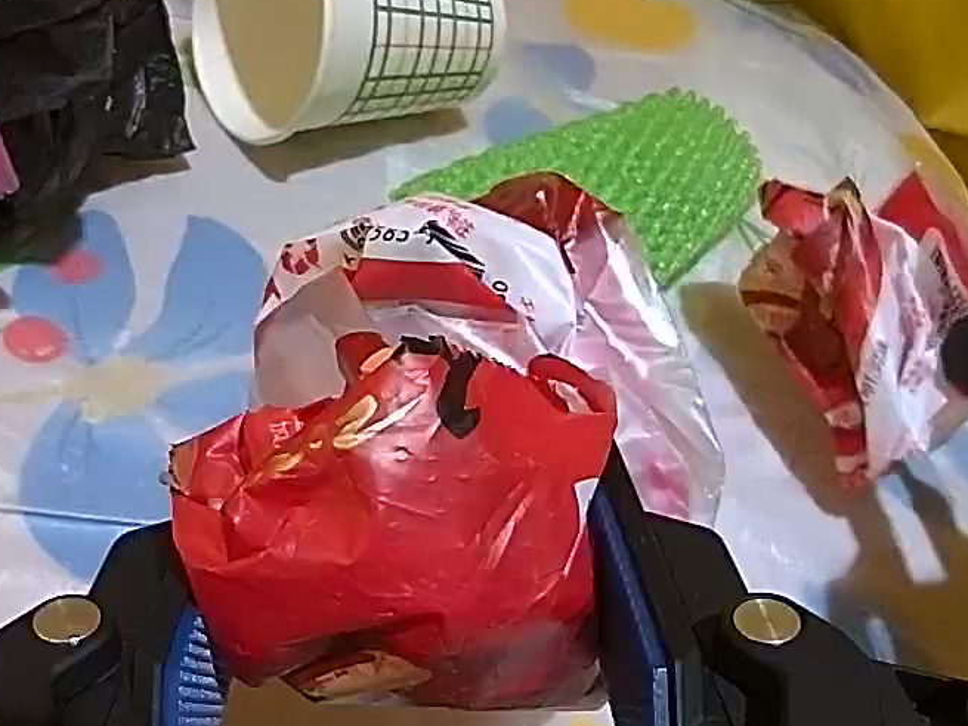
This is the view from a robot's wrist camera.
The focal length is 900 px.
If you had to point to where the paper cup isn't, would you point left or right of centre?
Answer: right
Compared with the right side of the image, does the left side show less or more of the paper cup?
Answer: more
